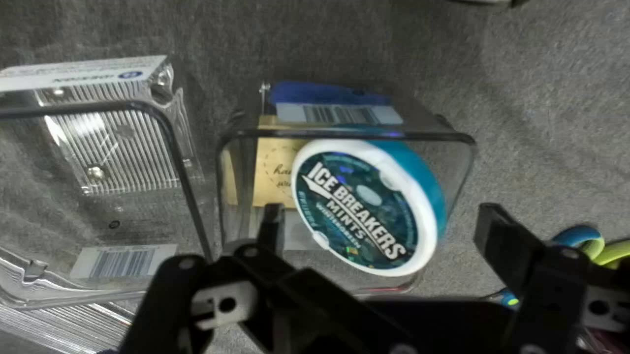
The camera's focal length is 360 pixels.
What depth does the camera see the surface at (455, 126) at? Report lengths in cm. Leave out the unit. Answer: 22.4
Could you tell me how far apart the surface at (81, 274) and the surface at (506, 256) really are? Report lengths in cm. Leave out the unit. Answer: 28.8
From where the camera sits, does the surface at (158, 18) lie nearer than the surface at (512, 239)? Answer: No
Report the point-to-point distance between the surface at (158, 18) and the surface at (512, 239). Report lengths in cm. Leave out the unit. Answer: 18.1
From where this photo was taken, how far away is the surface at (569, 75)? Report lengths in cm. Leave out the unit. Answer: 21.1
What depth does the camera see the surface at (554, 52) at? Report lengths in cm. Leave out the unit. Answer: 20.1
